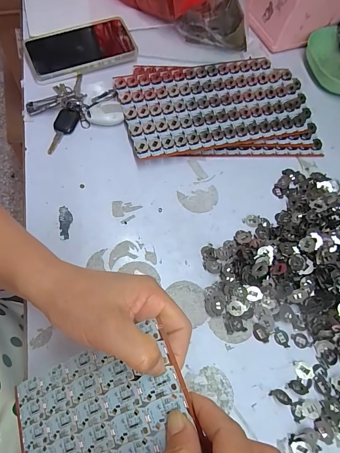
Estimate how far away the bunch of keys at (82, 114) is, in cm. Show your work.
Edges: (47, 151), (124, 117)
Actual size ≈ 12.0 cm
Size in pixels = √((124 − 47)² + (151 − 117)²) = 84 px
Focal length ≈ 290 px
Distance from the camera = focal length × actual size ÷ size in pixels = 290 × 12.0 ÷ 84 = 41.4 cm
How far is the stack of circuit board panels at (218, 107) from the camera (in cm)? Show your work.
Edges: (122, 111), (310, 109)
Actual size ≈ 27.7 cm
Size in pixels = √((310 − 122)² + (111 − 109)²) = 188 px
Distance from the camera = focal length × actual size ÷ size in pixels = 290 × 27.7 ÷ 188 = 42.7 cm
